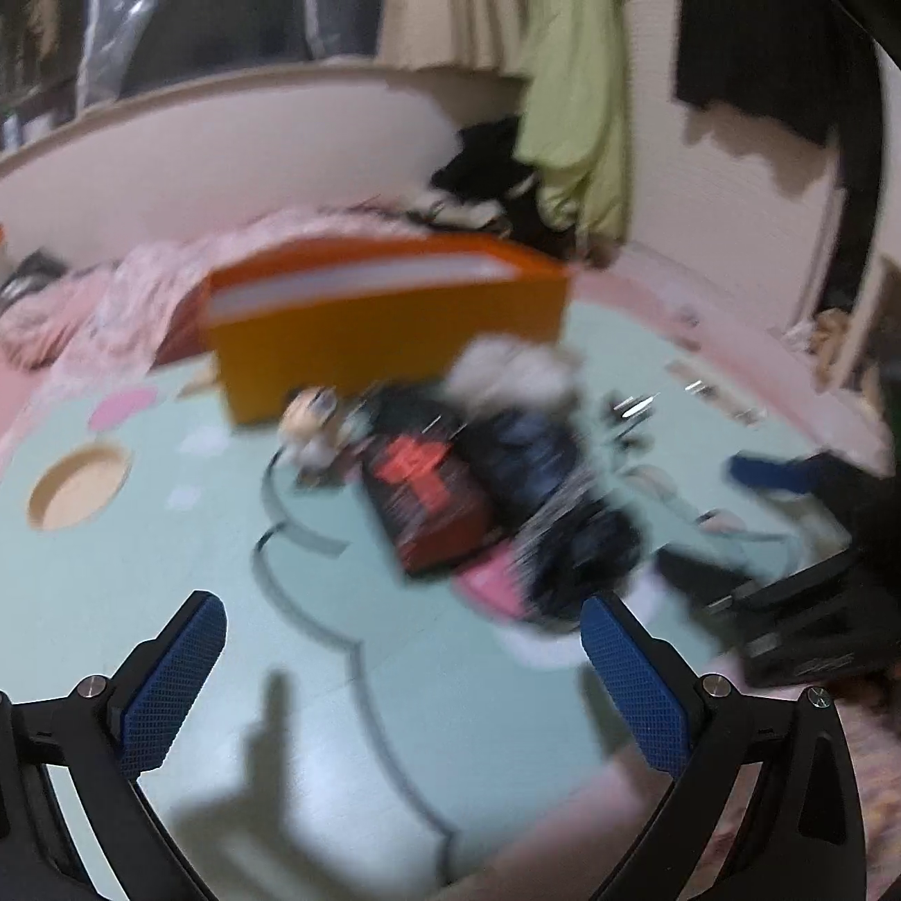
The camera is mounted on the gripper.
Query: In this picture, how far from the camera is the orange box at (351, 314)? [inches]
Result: approx. 8.2 in
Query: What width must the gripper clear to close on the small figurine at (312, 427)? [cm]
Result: approx. 3.0 cm
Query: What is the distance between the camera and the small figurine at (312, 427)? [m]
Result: approx. 0.180 m
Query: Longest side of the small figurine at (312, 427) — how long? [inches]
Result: approx. 1.8 in
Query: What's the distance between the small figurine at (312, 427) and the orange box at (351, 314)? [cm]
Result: approx. 7.0 cm
